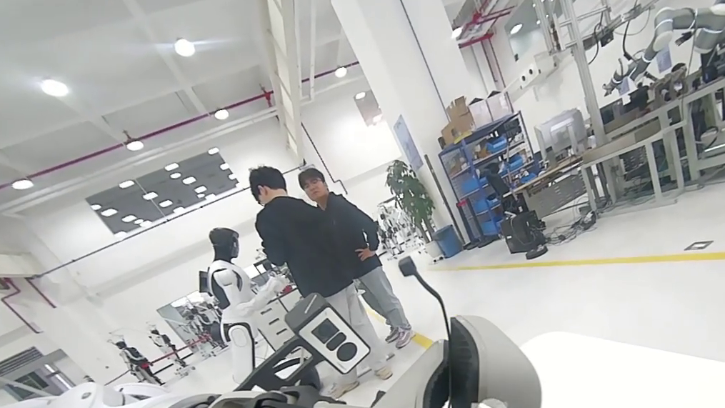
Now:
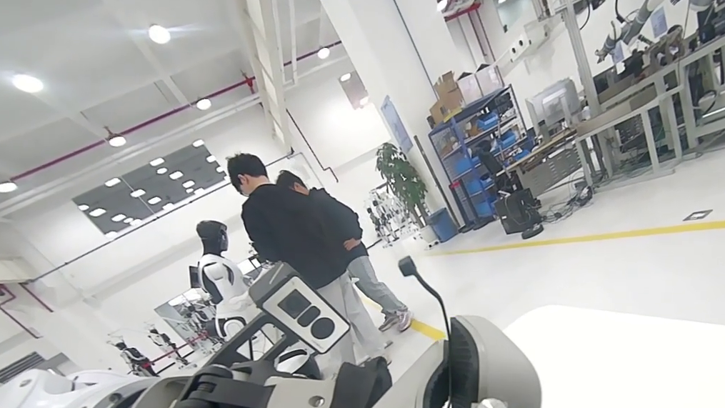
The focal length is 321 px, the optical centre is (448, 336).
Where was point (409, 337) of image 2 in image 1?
[411, 351]
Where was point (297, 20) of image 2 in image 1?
[317, 40]
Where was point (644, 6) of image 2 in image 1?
[650, 46]
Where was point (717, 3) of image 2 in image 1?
[720, 47]
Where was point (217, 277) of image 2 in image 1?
[226, 283]
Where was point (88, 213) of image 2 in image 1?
[100, 212]
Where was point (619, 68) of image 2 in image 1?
[625, 101]
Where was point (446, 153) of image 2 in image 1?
[455, 172]
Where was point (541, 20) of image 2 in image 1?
[551, 53]
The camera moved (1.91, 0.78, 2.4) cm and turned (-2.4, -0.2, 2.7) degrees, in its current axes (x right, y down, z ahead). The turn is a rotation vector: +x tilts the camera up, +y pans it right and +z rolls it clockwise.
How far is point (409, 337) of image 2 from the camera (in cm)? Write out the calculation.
In image 1: (411, 351)
Lens distortion: small
Without the rotation = (411, 351) rotated by (2.4, 0.2, -2.7) degrees = (413, 339)
Parallax in x = 413 − 409 = 4 px, too small to triangulate
Estimated depth ≈ 269.5 cm
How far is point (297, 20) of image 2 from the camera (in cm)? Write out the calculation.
In image 1: (317, 40)
Lens distortion: small
Without the rotation = (317, 40) rotated by (2.4, 0.2, -2.7) degrees = (298, 21)
Parallax in x = 298 − 297 = 1 px, too small to triangulate
Estimated depth ≈ 486.4 cm
